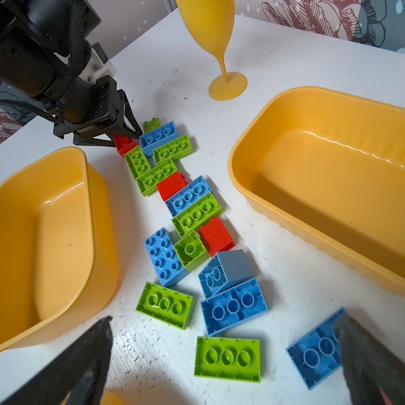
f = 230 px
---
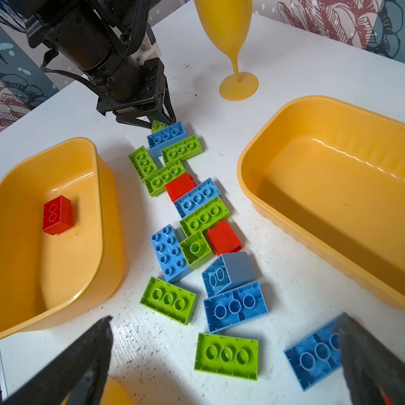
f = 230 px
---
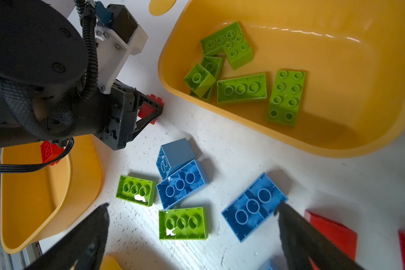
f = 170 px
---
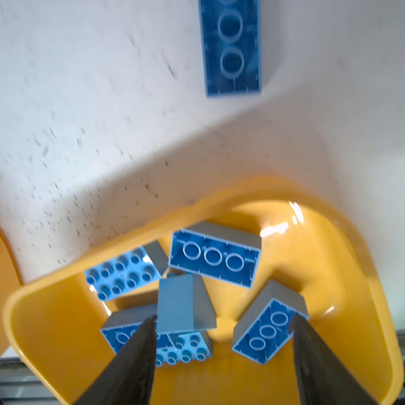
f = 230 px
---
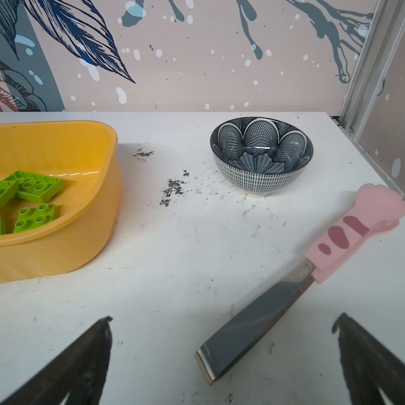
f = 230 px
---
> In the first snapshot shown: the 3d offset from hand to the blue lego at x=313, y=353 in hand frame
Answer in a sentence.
To touch the blue lego at x=313, y=353, the robot must shift its gripper 78 millimeters to the right, 116 millimeters down and 59 millimeters forward.
